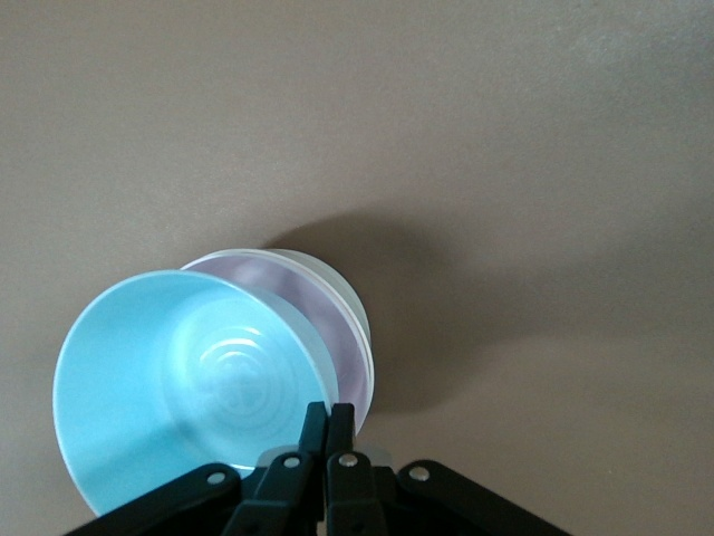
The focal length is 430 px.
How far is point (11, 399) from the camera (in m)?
0.314
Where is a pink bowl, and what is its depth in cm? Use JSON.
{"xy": [334, 325], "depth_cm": 22.0}
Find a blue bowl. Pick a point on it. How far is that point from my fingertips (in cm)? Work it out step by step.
Where the fingertips would meet: pixel (331, 427), depth ≈ 16.4 cm
Blue bowl: pixel (189, 391), depth ≈ 20.4 cm
Forward = object depth - fingertip depth = 20.4 - 16.4 = 4.0 cm
Right of the fingertips ≈ -7.0 cm
Down from the fingertips ≈ -0.2 cm
Total distance = √(forward² + right² + down²) = √(4.0² + (-7.0)² + (-0.2)²) = 8.1 cm
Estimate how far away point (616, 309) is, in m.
0.207
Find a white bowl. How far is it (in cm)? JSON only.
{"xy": [346, 294], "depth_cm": 22.0}
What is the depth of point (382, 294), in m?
0.230
